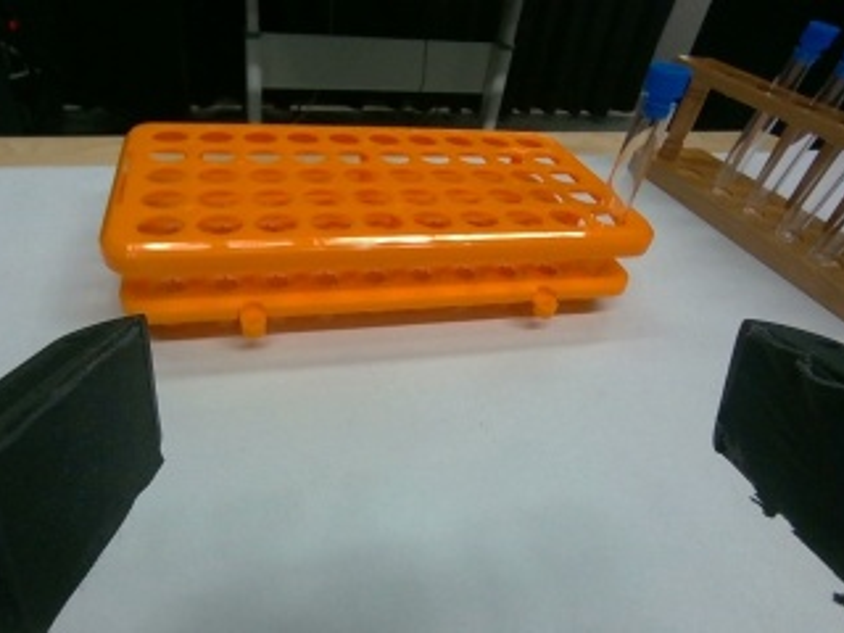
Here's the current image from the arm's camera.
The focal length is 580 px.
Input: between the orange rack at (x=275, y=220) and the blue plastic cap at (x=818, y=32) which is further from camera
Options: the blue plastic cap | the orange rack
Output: the blue plastic cap
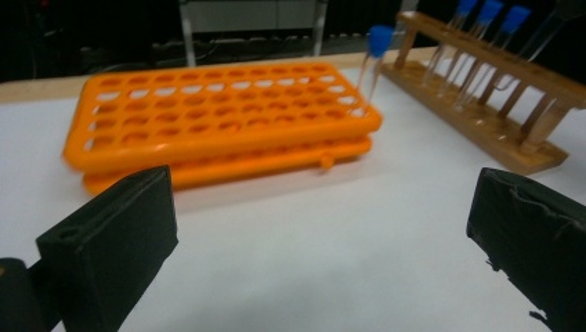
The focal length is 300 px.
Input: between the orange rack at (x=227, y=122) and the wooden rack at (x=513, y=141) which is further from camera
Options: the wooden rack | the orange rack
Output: the wooden rack
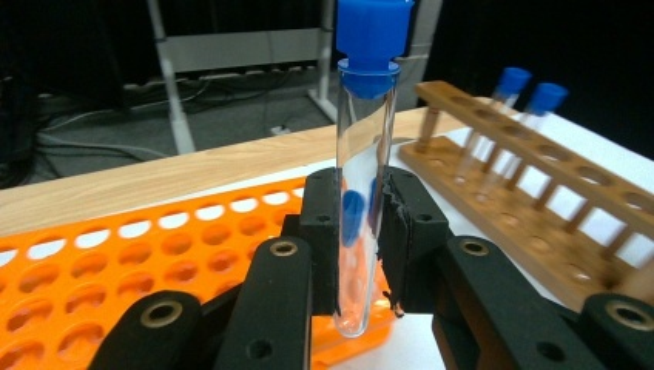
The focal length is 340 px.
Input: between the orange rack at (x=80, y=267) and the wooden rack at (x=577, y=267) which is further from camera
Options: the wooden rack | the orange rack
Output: the wooden rack
